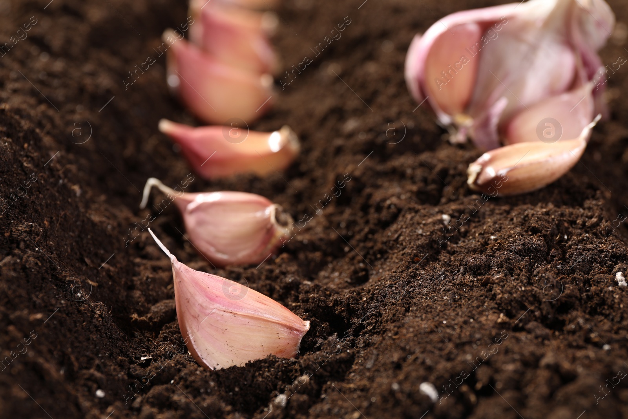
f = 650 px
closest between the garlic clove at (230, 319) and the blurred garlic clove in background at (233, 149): the garlic clove
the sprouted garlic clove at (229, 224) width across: 2 cm
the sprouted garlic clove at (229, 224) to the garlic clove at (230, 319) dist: 3 cm
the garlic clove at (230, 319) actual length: 4 cm
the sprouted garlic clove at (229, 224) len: 3 cm
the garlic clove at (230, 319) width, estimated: 2 cm
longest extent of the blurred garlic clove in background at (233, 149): 4 cm
